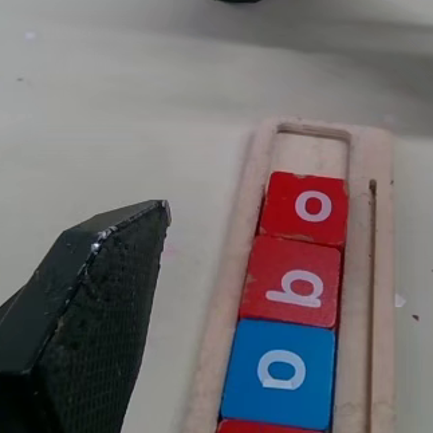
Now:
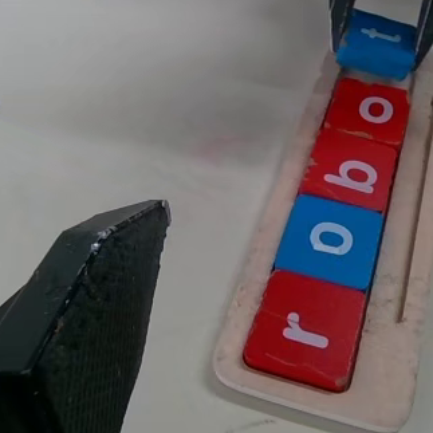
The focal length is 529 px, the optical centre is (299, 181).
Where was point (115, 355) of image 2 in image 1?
on the gripper
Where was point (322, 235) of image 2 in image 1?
[271, 367]
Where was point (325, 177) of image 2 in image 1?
[266, 295]
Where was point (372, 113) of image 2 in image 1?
[309, 210]
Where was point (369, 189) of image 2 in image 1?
[316, 303]
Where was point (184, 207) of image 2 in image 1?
hidden
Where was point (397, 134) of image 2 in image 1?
[339, 232]
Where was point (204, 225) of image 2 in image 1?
hidden
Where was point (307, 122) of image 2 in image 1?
[240, 227]
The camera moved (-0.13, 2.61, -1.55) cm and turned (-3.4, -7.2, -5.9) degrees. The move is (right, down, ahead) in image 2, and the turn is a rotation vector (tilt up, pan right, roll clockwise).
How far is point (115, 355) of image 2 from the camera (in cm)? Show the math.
Same point in image 1: it moves with the camera, so can't triangulate
Depth ≈ 7.4 cm
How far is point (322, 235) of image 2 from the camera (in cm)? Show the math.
Same point in image 1: (271, 367)
Lens distortion: small
Without the rotation = (271, 367) rotated by (3.4, 7.2, 5.9) degrees = (320, 332)
Disparity in y = 332 - 235 = 97 px
Pixels from centre = 332 - 181 = 151 px
Depth = (focal length × move down - pixels from centre × move ahead) / disparity = (529 × 2.61 - 151 × (-1.55)) / 97 = (1380.69 - (-234.05)) / 97 = 1614.74 / 97 = 16.6 cm
